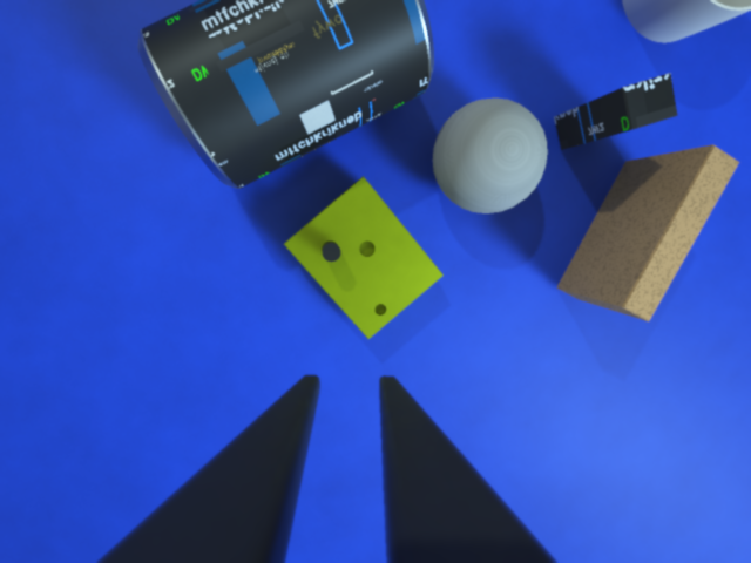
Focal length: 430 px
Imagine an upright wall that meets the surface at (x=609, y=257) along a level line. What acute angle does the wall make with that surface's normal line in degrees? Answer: 90
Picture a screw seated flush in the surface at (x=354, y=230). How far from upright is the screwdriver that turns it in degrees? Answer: 0
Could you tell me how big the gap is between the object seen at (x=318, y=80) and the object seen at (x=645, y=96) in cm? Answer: 9
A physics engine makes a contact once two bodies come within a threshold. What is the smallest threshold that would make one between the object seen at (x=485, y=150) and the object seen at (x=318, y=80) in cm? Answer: 2
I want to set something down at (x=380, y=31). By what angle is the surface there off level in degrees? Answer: 22
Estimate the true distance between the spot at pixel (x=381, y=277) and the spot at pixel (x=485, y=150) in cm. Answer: 8
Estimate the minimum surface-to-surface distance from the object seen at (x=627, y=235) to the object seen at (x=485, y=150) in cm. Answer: 6
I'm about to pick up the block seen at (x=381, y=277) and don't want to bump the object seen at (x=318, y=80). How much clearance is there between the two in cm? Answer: 2
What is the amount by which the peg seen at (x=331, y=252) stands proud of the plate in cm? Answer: 2
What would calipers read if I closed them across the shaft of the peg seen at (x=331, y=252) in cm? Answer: 1
